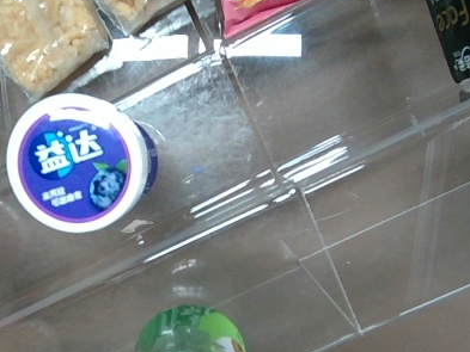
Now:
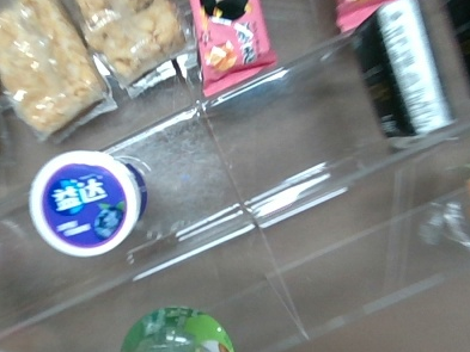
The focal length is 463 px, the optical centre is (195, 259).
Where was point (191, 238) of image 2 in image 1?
[214, 211]
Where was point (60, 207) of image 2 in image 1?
[45, 168]
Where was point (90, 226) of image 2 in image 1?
[83, 192]
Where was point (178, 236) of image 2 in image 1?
[197, 211]
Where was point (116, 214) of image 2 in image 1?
[116, 176]
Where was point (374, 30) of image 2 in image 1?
out of view
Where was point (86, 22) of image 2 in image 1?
out of view
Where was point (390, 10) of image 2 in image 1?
out of view
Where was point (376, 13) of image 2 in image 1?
out of view
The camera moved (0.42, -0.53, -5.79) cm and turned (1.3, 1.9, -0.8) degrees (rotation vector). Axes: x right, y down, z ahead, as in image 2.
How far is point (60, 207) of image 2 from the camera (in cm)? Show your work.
Match in image 1: (45, 168)
Lens distortion: small
With the camera's turn undone = (45, 168) rotated by (-1.3, -1.9, 0.8) degrees = (30, 176)
Disparity in y = 176 - 207 = -31 px
Pixels from centre = 176 - 259 = -83 px
Depth = (focal length * move down - pixels from centre * move ahead) / disparity = (463 * (-0.53) - (-83) * (-5.79)) / (-31) = (-245.39 - 480.57) / (-31) = -725.96 / (-31) = 23.4 cm
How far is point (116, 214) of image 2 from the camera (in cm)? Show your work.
Match in image 1: (116, 176)
Lens distortion: small
With the camera's turn undone = (116, 176) rotated by (-1.3, -1.9, 0.8) degrees = (102, 185)
Disparity in y = 185 - 214 = -29 px
Pixels from centre = 185 - 259 = -74 px
Depth = (focal length * move down - pixels from centre * move ahead) / disparity = (463 * (-0.53) - (-74) * (-5.79)) / (-29) = (-245.39 - 428.46) / (-29) = -673.85 / (-29) = 23.2 cm
